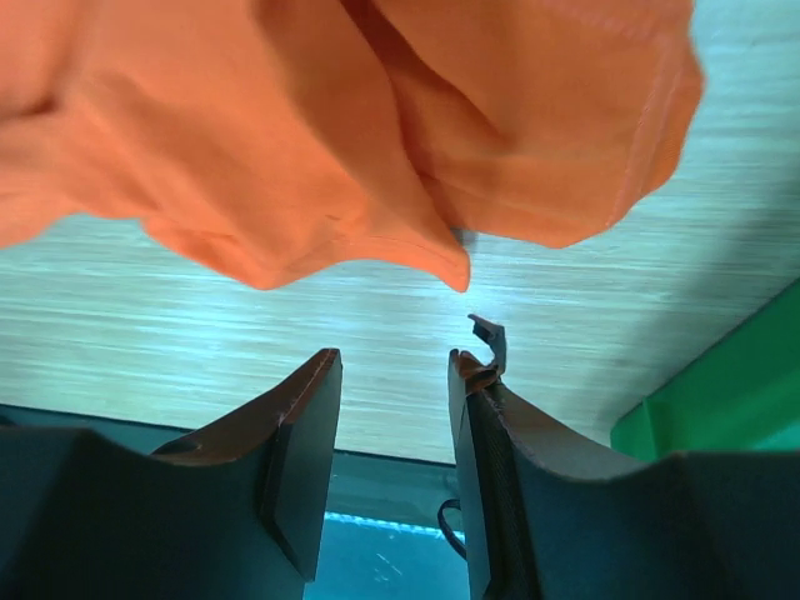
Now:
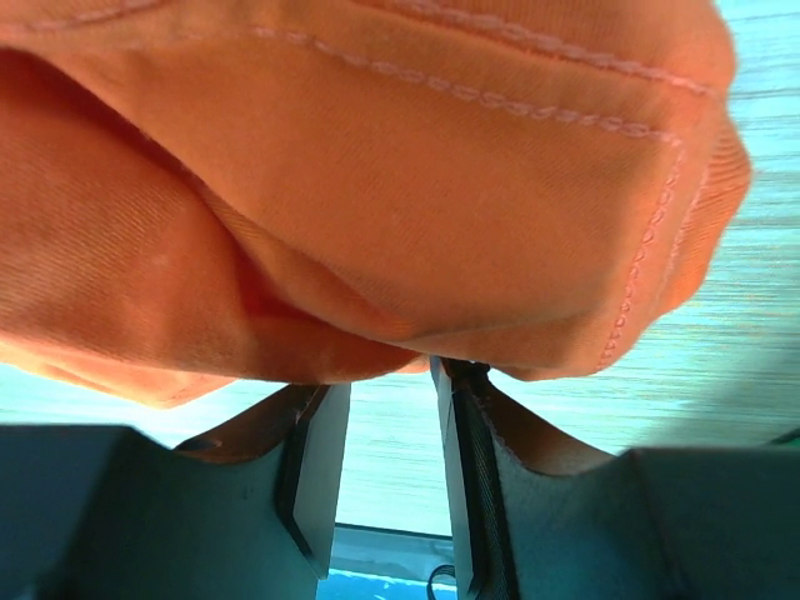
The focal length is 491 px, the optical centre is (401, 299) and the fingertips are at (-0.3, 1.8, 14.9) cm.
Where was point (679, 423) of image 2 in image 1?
[661, 316]
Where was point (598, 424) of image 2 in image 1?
[598, 318]
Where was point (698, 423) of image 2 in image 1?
[676, 315]
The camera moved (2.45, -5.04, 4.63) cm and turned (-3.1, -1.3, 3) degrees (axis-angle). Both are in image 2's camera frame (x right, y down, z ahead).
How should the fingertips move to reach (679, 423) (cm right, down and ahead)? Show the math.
In image 1: (661, 316)
Lens distortion: small
Corrected for the turn = (661, 316) rotated by (3.1, 1.3, -3) degrees = (675, 275)
Shift in y = 275 - 423 = -148 px
Pixels from centre = 275 - 299 = -24 px
Depth = (focal length × move down - pixels from centre × move ahead) / shift = (491 × (-5.04) - (-24) × 4.63) / (-148) = (-2474.64 - (-111.12)) / (-148) = -2363.52 / (-148) = 16.0 cm
Right of the camera = (x - centre x) × depth / focal length = (679 - 401) × 16.0 / 491 = 9.1 cm
Down from the camera = (y - centre y) × depth / focal length = (423 - 299) × 16.0 / 491 = 4.0 cm
From the fingertips = (right, down, depth) - fingertips = (9.1, 4.0, 16.0) - (-0.3, 1.8, 14.9) = (9.4, 2.2, 1.1) cm
Between the fingers? no
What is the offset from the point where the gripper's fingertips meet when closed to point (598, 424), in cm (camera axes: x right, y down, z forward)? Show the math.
In image 1: (598, 318)
Lens distortion: small
Corrected for the turn = (598, 318) rotated by (3.1, 1.3, -3) degrees = (611, 281)
Shift in y = 281 - 424 = -143 px
Pixels from centre = 281 - 299 = -18 px
Depth = (focal length × move down - pixels from centre × move ahead) / shift = (491 × (-5.04) - (-18) × 4.63) / (-143) = (-2474.64 - (-83.34)) / (-143) = -2391.3 / (-143) = 16.7 cm
Right of the camera = (x - centre x) × depth / focal length = (598 - 401) × 16.7 / 491 = 6.7 cm
Down from the camera = (y - centre y) × depth / focal length = (424 - 299) × 16.7 / 491 = 4.3 cm
From the fingertips = (right, down, depth) - fingertips = (6.7, 4.3, 16.7) - (-0.3, 1.8, 14.9) = (7.0, 2.5, 1.8) cm
Between the fingers? no
